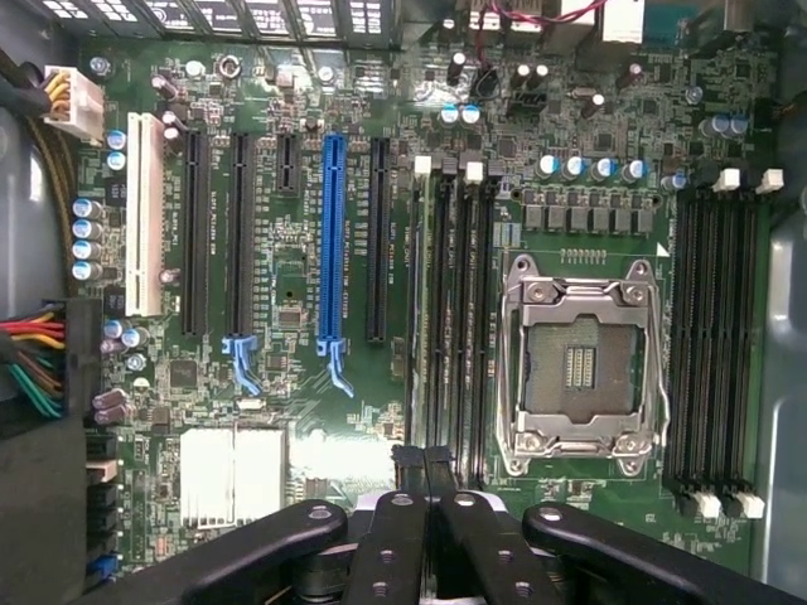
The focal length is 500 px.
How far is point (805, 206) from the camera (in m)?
0.219
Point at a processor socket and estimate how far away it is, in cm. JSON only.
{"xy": [578, 371], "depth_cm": 23.2}
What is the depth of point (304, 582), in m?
0.093
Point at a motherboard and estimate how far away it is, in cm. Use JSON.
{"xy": [357, 252], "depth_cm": 22.8}
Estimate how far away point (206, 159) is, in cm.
22.0
